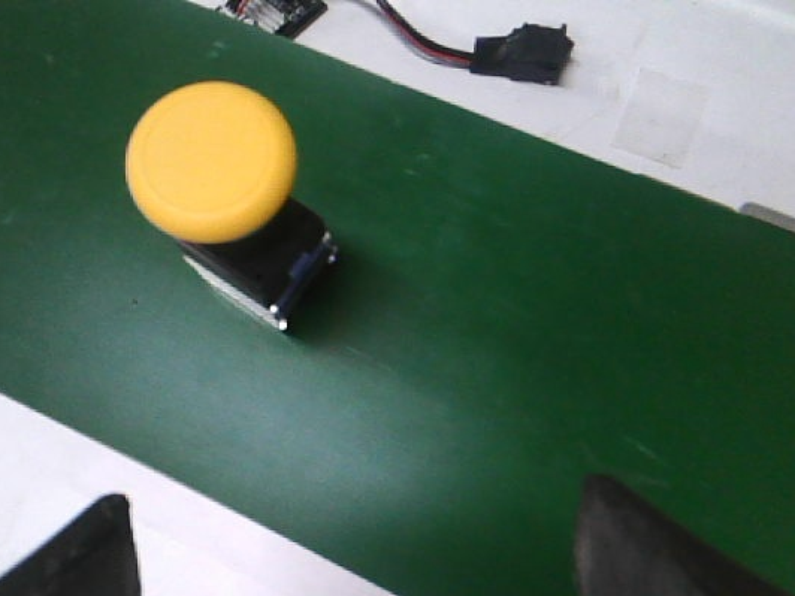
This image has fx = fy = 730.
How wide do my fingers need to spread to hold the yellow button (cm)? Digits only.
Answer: 3.6
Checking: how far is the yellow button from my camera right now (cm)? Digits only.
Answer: 15.5
